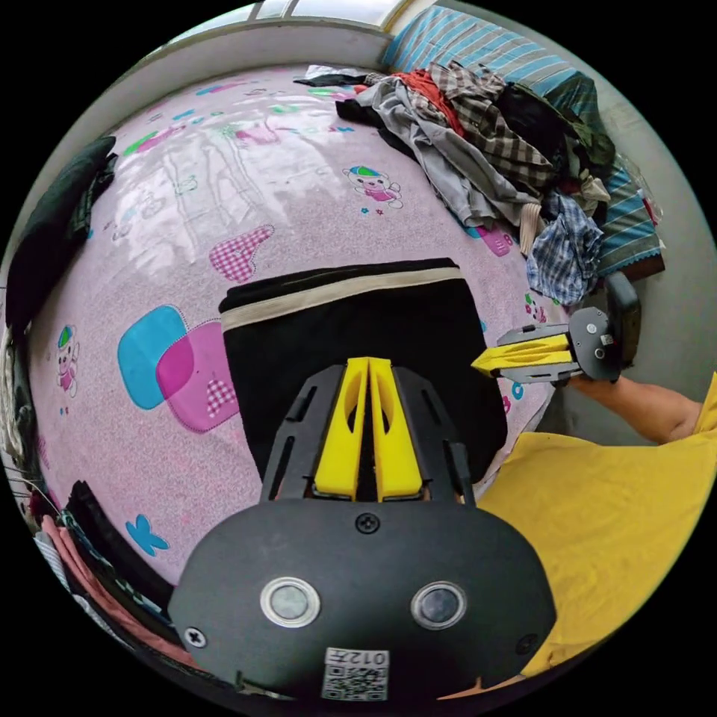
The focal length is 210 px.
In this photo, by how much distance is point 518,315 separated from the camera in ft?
1.462

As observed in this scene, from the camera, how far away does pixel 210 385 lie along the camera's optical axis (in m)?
0.241

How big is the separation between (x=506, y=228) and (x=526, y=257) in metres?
0.115

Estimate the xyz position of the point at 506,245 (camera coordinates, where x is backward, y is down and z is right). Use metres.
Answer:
(-0.482, -0.360, 0.442)

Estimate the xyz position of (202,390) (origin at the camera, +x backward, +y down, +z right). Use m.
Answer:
(-0.236, 0.035, -0.214)

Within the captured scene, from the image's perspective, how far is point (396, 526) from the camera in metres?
0.046

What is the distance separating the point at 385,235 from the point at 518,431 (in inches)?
19.96

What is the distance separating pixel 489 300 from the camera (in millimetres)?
410

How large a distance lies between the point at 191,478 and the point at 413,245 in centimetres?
53.9

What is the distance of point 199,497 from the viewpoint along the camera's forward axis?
214mm

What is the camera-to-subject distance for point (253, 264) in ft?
0.886

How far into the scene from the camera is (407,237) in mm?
357

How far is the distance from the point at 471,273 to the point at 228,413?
52.4 centimetres

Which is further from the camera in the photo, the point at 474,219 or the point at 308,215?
the point at 474,219

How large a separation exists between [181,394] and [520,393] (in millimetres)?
648

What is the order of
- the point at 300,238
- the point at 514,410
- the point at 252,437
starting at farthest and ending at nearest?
1. the point at 514,410
2. the point at 300,238
3. the point at 252,437

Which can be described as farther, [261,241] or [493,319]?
[493,319]

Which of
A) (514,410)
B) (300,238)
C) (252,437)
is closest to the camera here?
(252,437)

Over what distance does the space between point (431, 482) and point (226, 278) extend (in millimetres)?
338

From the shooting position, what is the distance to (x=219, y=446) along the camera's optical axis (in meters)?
0.235

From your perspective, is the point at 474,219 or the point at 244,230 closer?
the point at 244,230

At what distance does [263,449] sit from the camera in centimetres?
22.2

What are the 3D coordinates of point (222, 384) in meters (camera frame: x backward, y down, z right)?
(-0.246, 0.026, -0.185)
